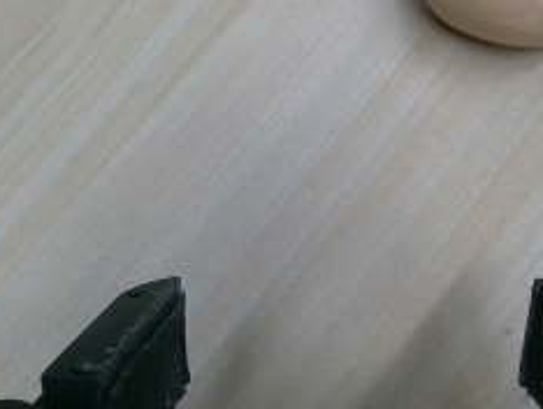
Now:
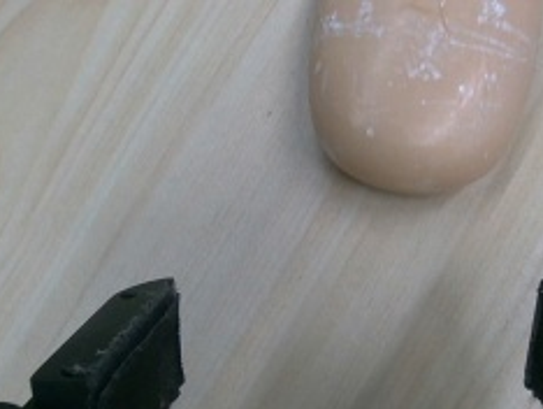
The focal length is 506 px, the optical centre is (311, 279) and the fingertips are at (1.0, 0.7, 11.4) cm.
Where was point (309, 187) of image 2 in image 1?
[396, 35]
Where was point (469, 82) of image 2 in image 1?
out of view
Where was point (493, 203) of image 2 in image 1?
out of view
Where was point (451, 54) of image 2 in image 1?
out of view
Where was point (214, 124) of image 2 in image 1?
out of view
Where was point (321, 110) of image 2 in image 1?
out of view
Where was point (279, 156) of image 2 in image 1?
[368, 5]
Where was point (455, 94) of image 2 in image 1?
out of view
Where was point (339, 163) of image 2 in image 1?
[436, 10]
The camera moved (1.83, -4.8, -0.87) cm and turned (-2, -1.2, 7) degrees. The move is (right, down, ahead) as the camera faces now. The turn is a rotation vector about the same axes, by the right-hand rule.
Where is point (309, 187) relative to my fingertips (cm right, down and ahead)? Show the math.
In image 1: (396, 35)
Lens distortion: small
Without the rotation = (396, 35) rotated by (2, 1.2, -7) degrees = (376, 3)
Parallax in y = 3 - 187 = -184 px
Pixels from centre = 3 - 279 = -276 px
Depth = (focal length × move down - pixels from centre × move ahead) / parallax = (506 × (-4.8) - (-276) × (-0.87)) / (-184) = (-2428.8 - 240.12) / (-184) = -2668.92 / (-184) = 14.5 cm
Right of the camera = (x - centre x) × depth / focal length = (309 - 311) × 14.5 / 506 = -0.1 cm
Down from the camera = (y - centre y) × depth / focal length = (187 - 279) × 14.5 / 506 = -2.6 cm
Offset = (right, down, depth) - fingertips = (-0.1, -2.6, 14.5) - (1.0, 0.7, 11.4) = (-1.1, -3.3, 3.1) cm
Between the fingers? no
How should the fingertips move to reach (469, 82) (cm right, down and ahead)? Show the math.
In image 1: out of view, so can't triangulate
Estimated depth ≈ 11.9 cm
Right of the camera = (x - centre x) × depth / focal length = (469 - 311) × 11.9 / 506 = 3.7 cm
Down from the camera = (y - centre y) × depth / focal length = (82 - 279) × 11.9 / 506 = -4.6 cm
Offset = (right, down, depth) - fingertips = (3.7, -4.6, 11.9) - (1.0, 0.7, 11.4) = (2.7, -5.3, 0.5) cm
Between the fingers? no
